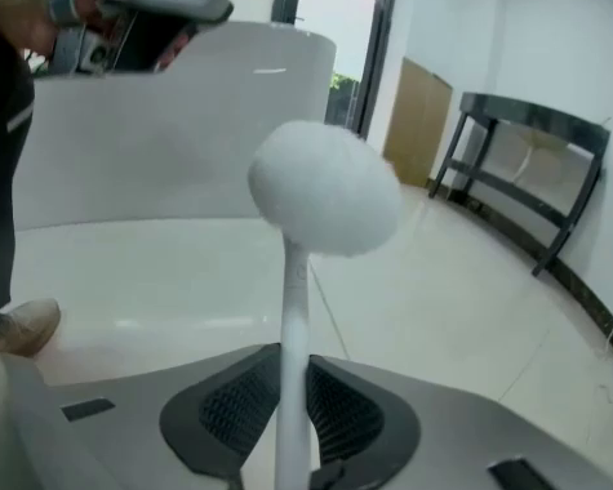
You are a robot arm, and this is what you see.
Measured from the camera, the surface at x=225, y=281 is 38.6cm away.
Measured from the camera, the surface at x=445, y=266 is 60.1cm away.
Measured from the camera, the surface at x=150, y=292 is 31.7cm away.
